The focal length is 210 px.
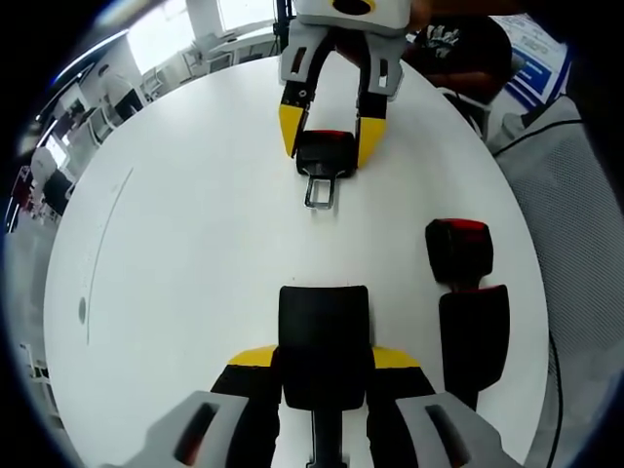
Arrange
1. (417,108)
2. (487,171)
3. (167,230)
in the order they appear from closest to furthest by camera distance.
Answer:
(167,230) < (487,171) < (417,108)

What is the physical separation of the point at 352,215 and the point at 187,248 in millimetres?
148

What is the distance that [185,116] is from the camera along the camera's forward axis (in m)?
0.254

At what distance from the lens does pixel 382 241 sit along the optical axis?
6.11 inches

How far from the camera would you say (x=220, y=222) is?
0.543ft

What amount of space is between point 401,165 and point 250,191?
0.148 m

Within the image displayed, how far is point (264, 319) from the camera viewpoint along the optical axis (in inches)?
5.34

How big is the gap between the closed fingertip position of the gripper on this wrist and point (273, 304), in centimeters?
4.9

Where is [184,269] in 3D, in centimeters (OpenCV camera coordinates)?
(-11.9, 1.9, 15.0)

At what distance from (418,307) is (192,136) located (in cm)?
33.7

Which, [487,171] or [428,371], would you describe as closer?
[428,371]

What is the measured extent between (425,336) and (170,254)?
22.7cm

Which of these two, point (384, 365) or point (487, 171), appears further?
point (487, 171)

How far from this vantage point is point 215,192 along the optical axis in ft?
0.585

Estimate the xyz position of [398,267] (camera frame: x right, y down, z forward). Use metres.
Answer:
(0.057, 0.015, 0.147)

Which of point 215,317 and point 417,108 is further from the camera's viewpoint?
point 417,108

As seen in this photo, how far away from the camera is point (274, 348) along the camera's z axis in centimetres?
9.7

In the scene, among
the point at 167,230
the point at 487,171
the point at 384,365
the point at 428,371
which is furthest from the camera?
the point at 487,171

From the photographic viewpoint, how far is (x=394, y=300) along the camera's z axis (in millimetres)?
138

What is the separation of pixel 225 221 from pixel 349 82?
298mm

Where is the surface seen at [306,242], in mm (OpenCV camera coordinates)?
(-12, -4, 157)

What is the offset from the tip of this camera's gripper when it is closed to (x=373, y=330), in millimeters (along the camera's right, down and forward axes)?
(32, -2, 16)

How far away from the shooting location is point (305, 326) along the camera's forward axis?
0.102 meters

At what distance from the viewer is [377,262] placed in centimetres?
14.9

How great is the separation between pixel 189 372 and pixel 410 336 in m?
0.173

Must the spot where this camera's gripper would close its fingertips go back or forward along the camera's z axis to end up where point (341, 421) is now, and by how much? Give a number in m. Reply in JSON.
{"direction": "back", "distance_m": 0.024}

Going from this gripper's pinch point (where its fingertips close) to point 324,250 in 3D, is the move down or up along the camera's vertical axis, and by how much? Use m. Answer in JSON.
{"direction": "up", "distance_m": 0.057}
